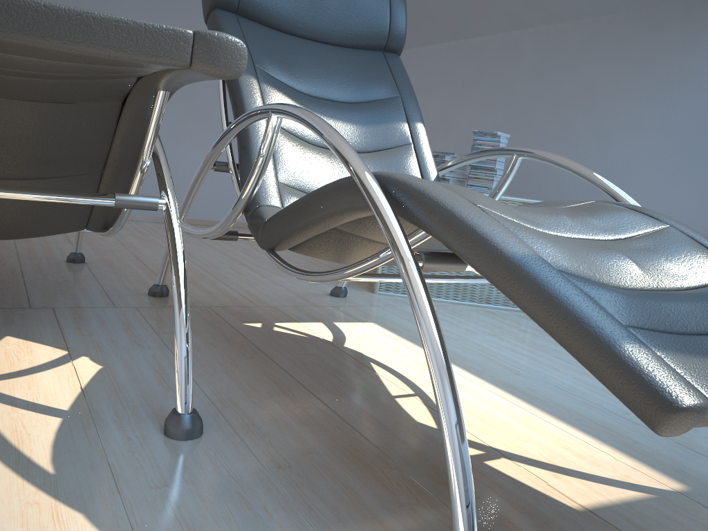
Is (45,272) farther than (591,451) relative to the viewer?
Yes

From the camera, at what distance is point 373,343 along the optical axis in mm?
1982

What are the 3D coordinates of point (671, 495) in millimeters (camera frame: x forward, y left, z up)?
(1201, -621, -450)

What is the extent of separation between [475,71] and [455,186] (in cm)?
327

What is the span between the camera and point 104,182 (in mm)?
1502

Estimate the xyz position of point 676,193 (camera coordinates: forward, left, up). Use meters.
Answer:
(2.87, -1.51, 0.34)

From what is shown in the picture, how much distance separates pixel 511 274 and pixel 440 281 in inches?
24.1

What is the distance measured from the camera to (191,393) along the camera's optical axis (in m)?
1.20

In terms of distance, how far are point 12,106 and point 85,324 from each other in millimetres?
806

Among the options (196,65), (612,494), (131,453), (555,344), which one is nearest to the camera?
(196,65)

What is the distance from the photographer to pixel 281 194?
1.65 m

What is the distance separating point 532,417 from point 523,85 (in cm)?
269

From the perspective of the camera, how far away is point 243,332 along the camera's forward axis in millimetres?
1919

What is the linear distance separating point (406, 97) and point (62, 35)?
1.56 metres

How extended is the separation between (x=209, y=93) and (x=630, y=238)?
3.67 meters

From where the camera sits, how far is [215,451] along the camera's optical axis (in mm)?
1141

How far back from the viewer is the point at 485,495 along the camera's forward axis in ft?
3.63

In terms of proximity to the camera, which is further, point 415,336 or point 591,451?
point 415,336

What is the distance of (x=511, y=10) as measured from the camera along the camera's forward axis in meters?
3.61

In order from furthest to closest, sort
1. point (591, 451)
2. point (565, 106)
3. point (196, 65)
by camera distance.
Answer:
1. point (565, 106)
2. point (591, 451)
3. point (196, 65)

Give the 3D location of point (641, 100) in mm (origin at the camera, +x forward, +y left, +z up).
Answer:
(3034, -1422, 816)

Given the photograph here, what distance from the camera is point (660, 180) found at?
2.94 m

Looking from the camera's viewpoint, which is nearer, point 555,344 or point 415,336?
point 415,336
